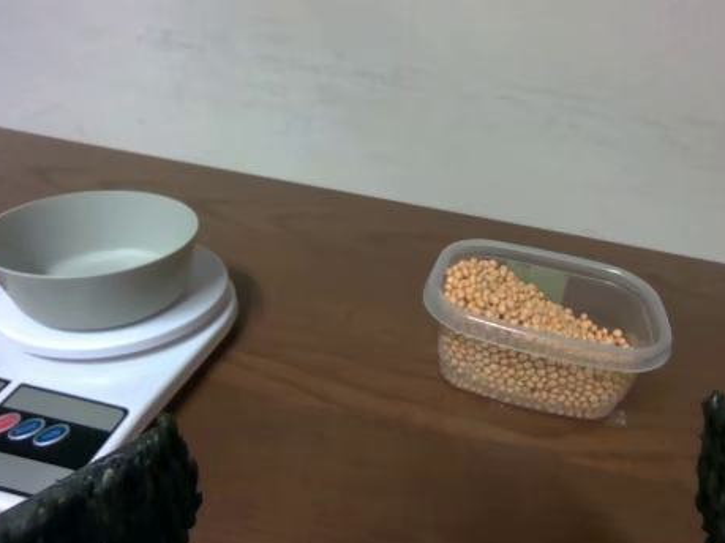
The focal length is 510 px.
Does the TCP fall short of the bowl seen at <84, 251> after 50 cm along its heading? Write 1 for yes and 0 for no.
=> 0
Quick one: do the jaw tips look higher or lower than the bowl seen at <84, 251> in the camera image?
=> lower
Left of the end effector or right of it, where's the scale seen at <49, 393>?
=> left
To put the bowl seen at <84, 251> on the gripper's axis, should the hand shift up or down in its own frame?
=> down
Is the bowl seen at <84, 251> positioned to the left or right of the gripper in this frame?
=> left
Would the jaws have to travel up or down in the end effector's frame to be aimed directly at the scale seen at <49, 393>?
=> down
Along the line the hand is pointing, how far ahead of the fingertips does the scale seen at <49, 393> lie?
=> 0.156 m
